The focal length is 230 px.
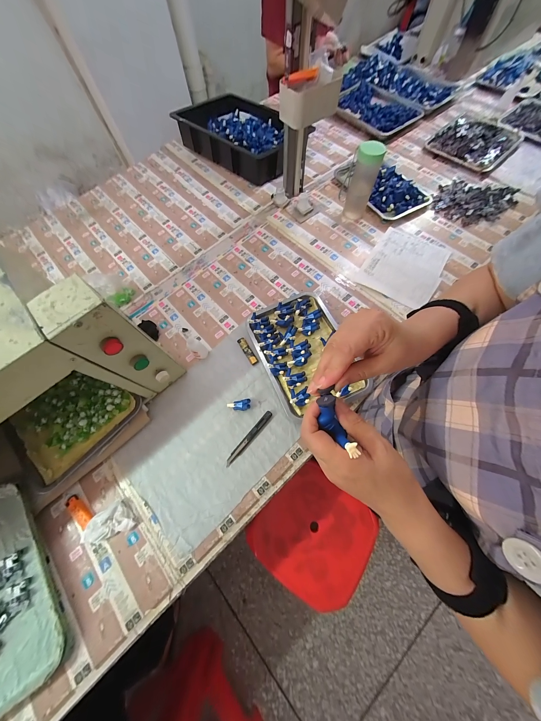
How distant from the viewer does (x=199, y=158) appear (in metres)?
0.859

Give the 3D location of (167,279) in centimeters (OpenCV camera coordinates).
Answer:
(-31.1, -24.5, 69.1)

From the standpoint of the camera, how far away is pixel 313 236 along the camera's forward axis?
697 millimetres

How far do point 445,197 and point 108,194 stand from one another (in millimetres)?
1176

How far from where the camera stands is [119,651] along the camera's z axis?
382mm

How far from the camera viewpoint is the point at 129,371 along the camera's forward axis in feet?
1.430

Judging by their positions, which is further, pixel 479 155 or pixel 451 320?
pixel 479 155

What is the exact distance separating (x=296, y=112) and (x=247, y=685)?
5.864 feet

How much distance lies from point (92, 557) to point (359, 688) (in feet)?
3.650

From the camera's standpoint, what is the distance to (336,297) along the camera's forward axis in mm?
629

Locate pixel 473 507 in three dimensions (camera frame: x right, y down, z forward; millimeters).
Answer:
(164, 119, 184)

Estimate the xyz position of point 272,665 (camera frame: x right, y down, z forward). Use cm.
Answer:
(0.8, 116.4, 87.0)

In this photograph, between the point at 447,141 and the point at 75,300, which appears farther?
the point at 447,141

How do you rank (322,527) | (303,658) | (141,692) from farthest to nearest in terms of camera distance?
1. (303,658)
2. (141,692)
3. (322,527)

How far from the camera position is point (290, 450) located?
494 mm

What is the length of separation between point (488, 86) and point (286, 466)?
1698mm

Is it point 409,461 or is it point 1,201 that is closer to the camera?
point 409,461

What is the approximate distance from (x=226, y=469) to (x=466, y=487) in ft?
1.335

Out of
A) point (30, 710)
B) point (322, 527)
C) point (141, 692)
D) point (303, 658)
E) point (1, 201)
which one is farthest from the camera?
point (1, 201)

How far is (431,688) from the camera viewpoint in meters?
0.828

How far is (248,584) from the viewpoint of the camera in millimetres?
951

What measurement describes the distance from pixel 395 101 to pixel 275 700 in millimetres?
2340

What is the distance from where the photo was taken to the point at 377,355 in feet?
0.683
